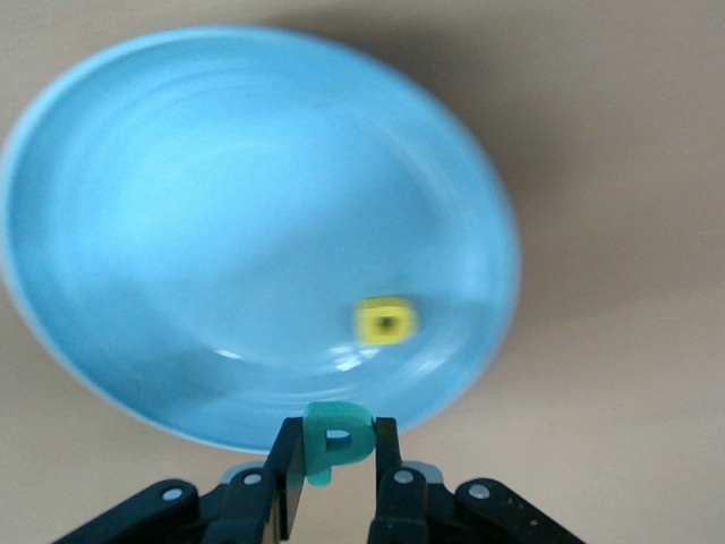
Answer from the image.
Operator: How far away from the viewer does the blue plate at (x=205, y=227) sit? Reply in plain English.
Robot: In camera coordinates, the blue plate at (x=205, y=227) has a depth of 0.181m.
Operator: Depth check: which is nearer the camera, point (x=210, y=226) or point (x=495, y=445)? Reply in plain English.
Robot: Out of point (x=210, y=226) and point (x=495, y=445), closest to the camera is point (x=210, y=226).
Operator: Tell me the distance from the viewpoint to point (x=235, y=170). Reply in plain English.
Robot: In this image, the depth of point (x=235, y=170) is roughly 0.169m.
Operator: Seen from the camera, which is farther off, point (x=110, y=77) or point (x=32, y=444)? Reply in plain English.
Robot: Comparing point (x=110, y=77) with point (x=32, y=444), the object at greater depth is point (x=32, y=444).
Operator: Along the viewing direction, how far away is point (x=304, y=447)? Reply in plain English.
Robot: As far as I can tell, point (x=304, y=447) is 0.152m from the camera.
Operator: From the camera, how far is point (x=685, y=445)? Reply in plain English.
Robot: The camera depth at point (x=685, y=445) is 0.275m.
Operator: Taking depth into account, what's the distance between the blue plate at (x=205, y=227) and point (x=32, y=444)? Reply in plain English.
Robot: Point (x=32, y=444) lies at a distance from the blue plate at (x=205, y=227) of about 0.197m.
